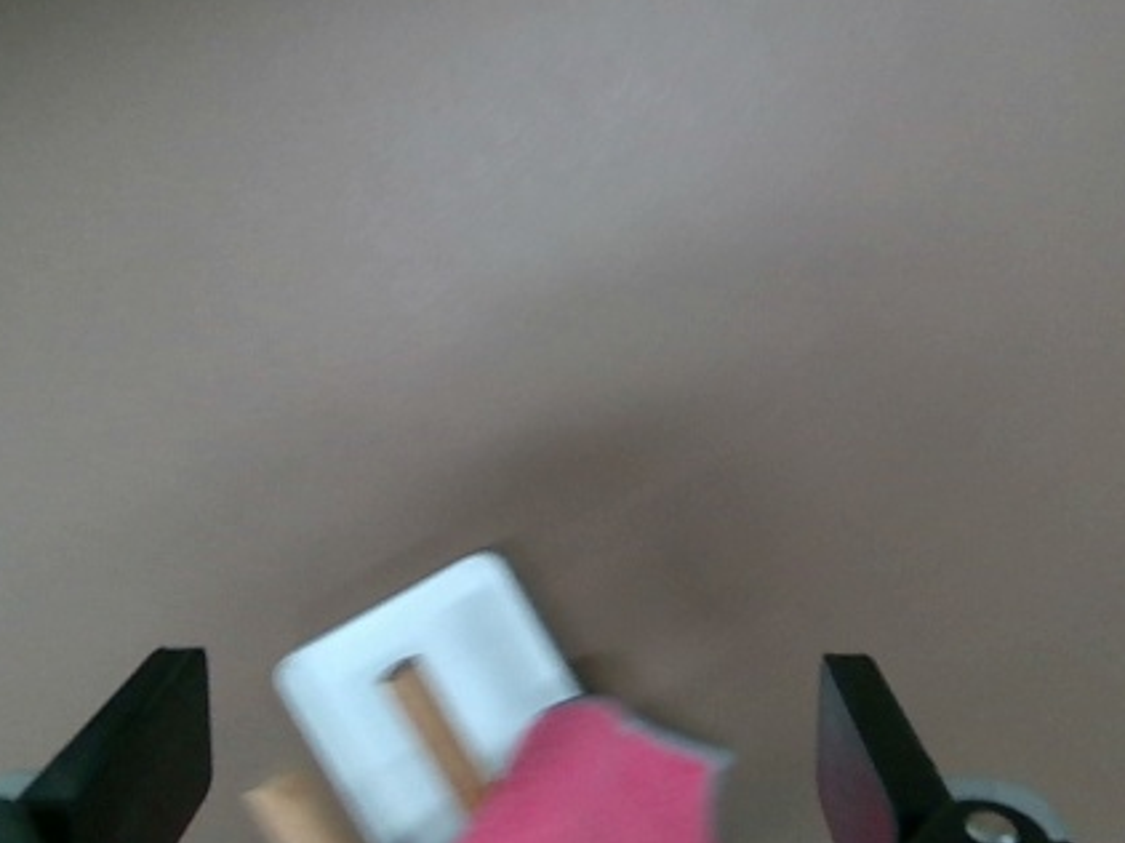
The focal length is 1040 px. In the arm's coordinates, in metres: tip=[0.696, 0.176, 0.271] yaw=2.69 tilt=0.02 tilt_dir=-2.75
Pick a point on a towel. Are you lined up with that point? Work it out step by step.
Towel: pixel (598, 817)
Going straight down, the gripper lands at: (555, 378)
Error right in the picture ≈ 0.013 m
Error up in the picture ≈ -0.148 m
Picture right, in the arm's axes = (cos(yaw), sin(yaw)) = (cos(2.69), sin(2.69)) = (-0.900, 0.436)
Picture up, in the arm's axes = (-sin(yaw), cos(yaw)) = (-0.436, -0.900)
Move = error right × picture right + error up × picture up = 0.013 × (-0.900, 0.436) + (-0.148) × (-0.436, -0.900) = (0.053, 0.139) m
Goal = tip + move = (0.696, 0.176) + (0.053, 0.139) = (0.749, 0.315) m
Length of the move = √(0.053² + 0.139²) = 0.149 m
Lined up (within 0.02 m)? 0.149 ≥ 0.02, so no
